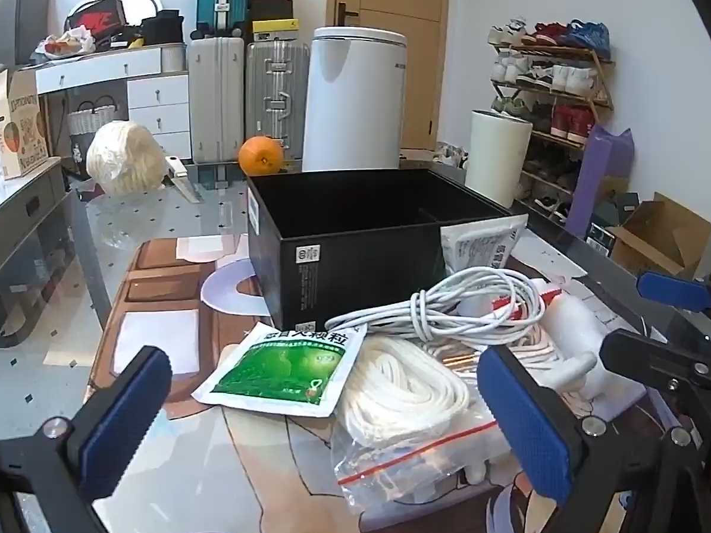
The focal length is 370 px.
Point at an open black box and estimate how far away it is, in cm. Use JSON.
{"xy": [364, 234], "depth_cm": 20.5}
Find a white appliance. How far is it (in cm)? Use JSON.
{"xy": [358, 103], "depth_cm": 44.8}
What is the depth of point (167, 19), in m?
1.549
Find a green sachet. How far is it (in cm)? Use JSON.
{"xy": [287, 370], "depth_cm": 17.2}
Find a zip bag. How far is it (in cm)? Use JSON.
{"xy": [406, 394], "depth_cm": 15.2}
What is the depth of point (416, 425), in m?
0.129
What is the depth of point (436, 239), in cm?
22.7
